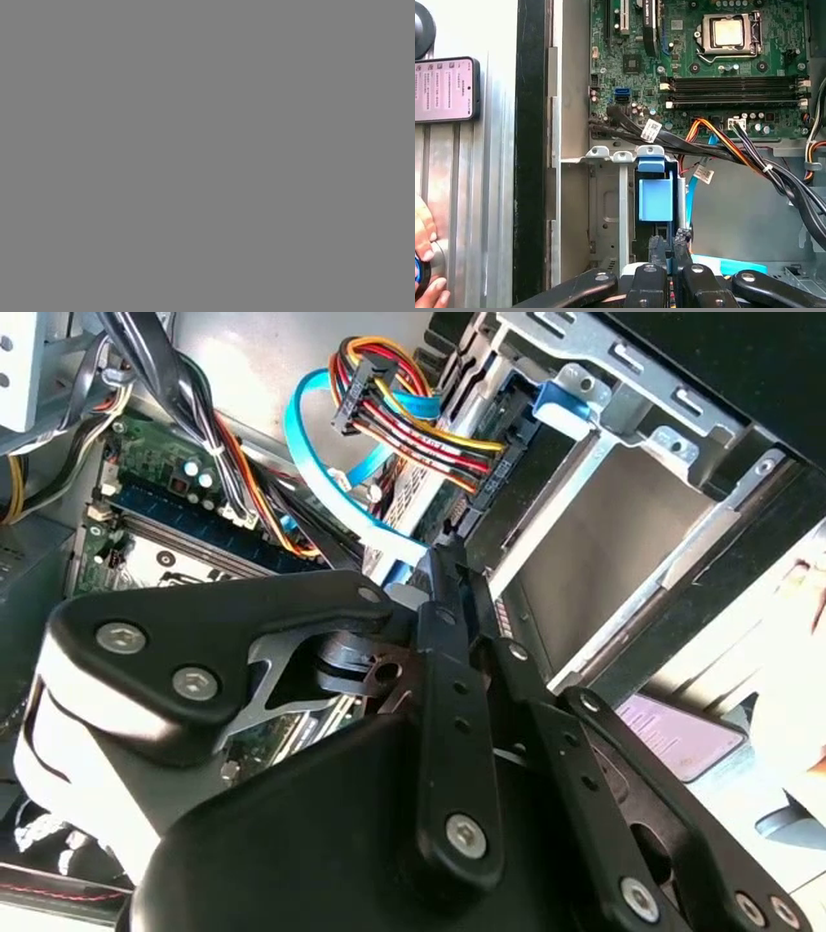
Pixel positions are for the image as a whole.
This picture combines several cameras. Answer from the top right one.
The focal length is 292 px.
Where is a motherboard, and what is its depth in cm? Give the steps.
Position in the image: (723, 50)
Opposite edges: (590, 47), (805, 47)
Span in pixels = 805 - 590 = 215 px
Actual span ≈ 24.3 cm
Distance = focal length × actual span / span in pixels = 292 × 24.3 / 215 = 33.0 cm
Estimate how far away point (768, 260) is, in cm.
33.1
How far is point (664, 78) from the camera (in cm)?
31.1
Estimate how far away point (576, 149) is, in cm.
28.5
